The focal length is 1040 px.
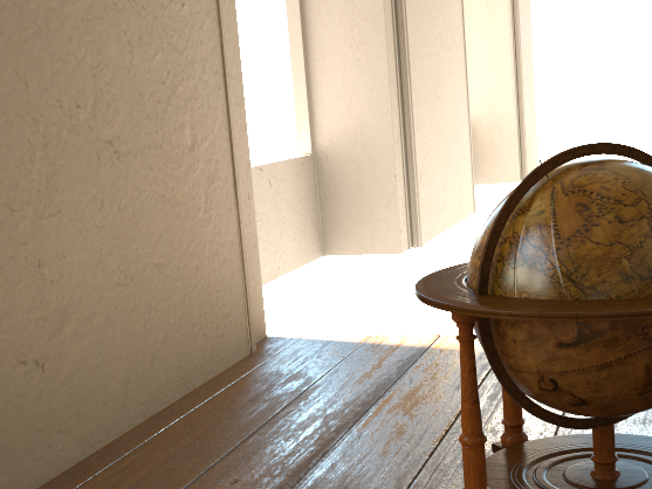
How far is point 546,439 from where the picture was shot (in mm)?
4226

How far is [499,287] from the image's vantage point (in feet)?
11.4

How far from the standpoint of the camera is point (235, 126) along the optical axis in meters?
7.29

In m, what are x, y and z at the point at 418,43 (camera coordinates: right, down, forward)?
(1.04, -2.27, 11.85)

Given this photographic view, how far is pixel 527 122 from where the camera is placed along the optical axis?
1923 centimetres

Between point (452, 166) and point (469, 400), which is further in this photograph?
point (452, 166)

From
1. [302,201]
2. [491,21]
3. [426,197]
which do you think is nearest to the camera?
[302,201]

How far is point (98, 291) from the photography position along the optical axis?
5369 mm

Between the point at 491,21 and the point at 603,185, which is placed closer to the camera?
the point at 603,185

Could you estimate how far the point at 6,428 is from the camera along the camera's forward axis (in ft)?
15.1

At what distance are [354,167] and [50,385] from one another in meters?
6.73

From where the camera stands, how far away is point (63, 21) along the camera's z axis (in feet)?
16.9

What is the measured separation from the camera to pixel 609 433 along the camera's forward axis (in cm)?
374

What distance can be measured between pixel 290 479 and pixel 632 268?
2.05 meters

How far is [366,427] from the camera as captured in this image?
17.5ft

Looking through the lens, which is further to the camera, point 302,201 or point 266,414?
point 302,201

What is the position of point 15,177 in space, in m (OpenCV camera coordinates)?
(-1.43, -0.31, 4.74)

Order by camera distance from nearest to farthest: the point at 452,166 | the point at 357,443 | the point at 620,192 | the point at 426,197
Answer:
the point at 620,192
the point at 357,443
the point at 426,197
the point at 452,166

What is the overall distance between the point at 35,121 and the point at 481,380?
290 cm

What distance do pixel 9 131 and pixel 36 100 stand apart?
0.28 m

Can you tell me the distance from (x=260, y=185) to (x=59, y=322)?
16.7 feet

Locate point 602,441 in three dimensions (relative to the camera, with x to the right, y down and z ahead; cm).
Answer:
(99, 71, 375)

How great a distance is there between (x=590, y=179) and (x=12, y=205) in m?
2.63
